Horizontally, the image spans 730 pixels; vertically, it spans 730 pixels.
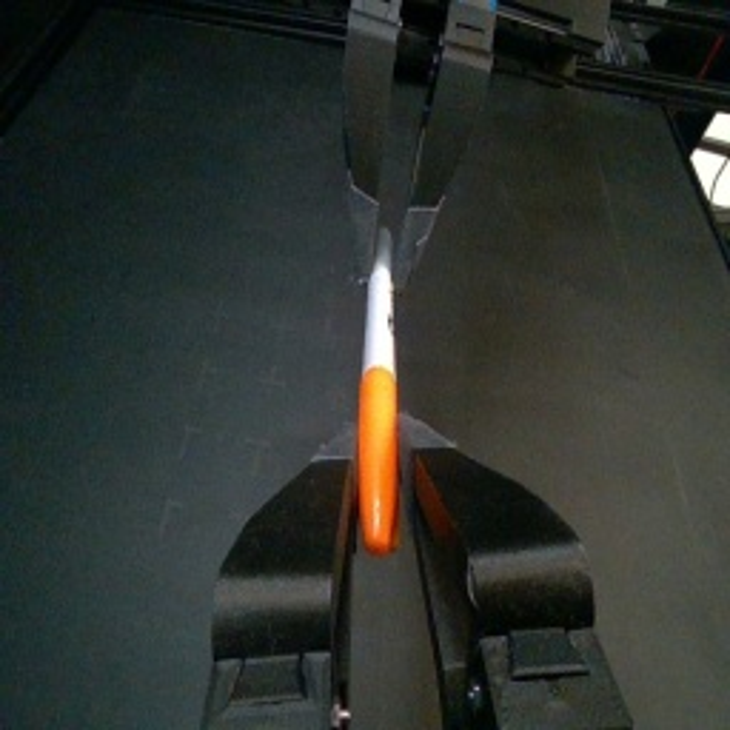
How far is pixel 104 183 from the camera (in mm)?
409

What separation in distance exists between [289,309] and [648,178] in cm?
42.1

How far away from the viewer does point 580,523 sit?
0.308m

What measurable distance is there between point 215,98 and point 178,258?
0.182 m

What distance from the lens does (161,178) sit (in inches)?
16.51

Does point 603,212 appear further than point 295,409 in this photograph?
Yes

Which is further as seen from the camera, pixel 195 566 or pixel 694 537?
pixel 694 537

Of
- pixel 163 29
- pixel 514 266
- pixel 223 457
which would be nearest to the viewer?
pixel 223 457

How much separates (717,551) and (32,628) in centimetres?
43.8

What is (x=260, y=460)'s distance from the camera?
0.306 metres

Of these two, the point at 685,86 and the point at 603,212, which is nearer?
the point at 603,212

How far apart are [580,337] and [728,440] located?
0.125 meters

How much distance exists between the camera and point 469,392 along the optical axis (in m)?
0.347

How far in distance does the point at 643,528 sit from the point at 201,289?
36.0 centimetres

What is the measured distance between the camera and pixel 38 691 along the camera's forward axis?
23.7 cm

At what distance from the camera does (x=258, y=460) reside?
30.6cm

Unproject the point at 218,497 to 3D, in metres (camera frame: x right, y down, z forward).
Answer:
(-0.096, 0.063, 0.292)

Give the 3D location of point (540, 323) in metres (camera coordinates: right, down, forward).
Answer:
(0.152, -0.030, 0.385)

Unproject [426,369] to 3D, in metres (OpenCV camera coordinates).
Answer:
(0.049, -0.001, 0.353)

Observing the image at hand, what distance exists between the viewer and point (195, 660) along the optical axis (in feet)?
0.821

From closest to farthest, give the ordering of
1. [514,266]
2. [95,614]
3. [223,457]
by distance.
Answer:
[95,614] → [223,457] → [514,266]

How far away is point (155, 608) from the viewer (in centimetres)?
25.9

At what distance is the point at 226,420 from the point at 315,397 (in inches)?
2.52
